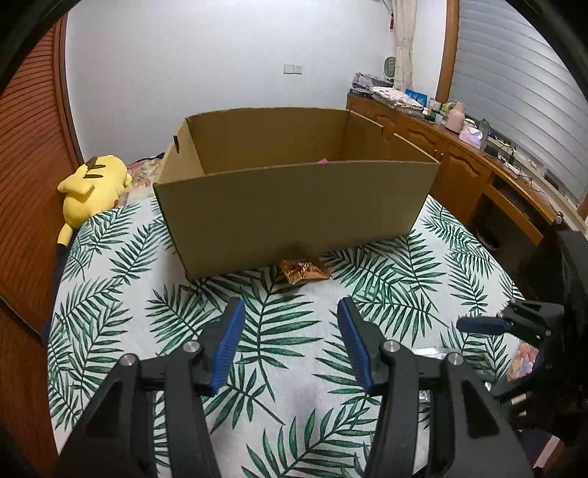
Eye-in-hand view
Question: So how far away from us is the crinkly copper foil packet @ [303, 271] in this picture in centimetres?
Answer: 22.8

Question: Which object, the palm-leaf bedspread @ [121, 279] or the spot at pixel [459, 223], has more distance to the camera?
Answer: spot at pixel [459, 223]

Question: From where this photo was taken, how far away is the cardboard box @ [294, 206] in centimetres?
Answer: 20.0

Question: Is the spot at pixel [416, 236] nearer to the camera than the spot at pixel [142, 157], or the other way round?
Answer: spot at pixel [416, 236]

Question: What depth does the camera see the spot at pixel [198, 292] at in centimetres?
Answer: 22.0

